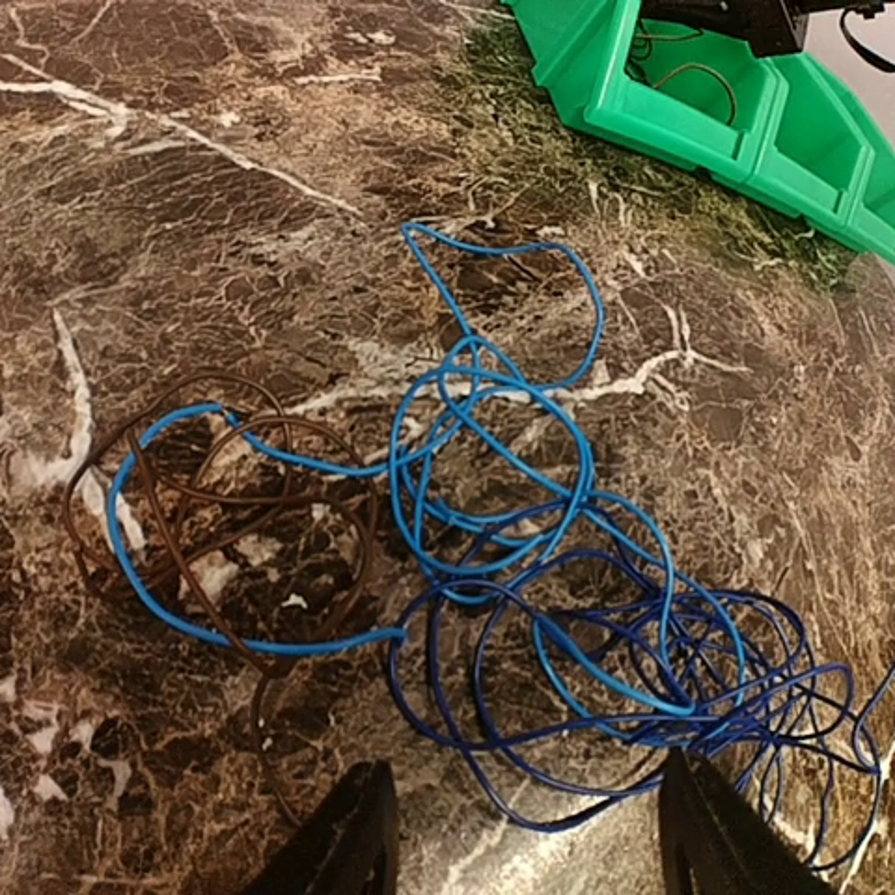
Relative to the gripper, is the marble on the left? Answer: yes
Going 0.2 metres along the direction the fingers point: short of the marble still? Answer: no
